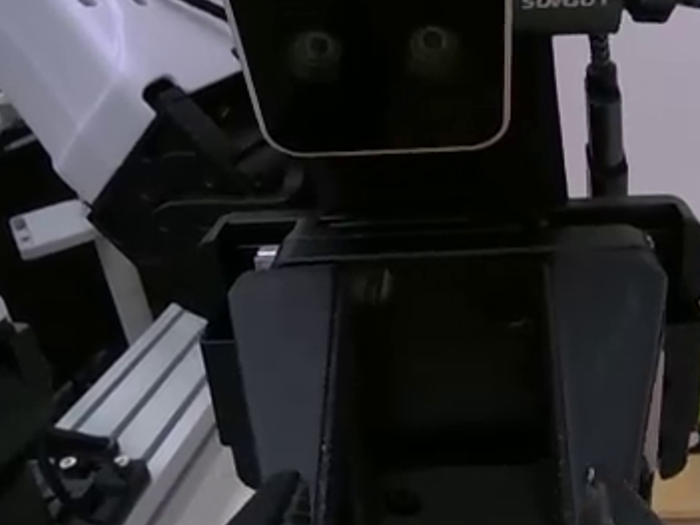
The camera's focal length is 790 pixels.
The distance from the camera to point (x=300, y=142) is 132 mm.
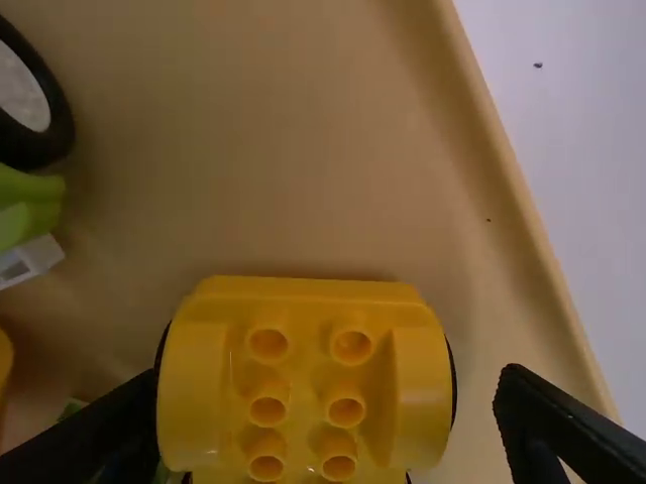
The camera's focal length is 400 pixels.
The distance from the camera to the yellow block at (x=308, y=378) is 82 mm.
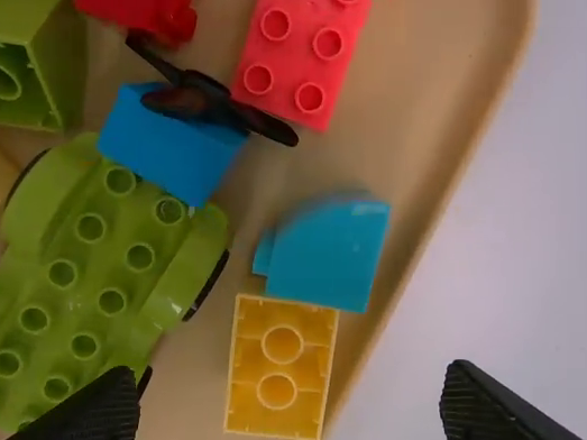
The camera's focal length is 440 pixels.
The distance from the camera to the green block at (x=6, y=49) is 118 mm.
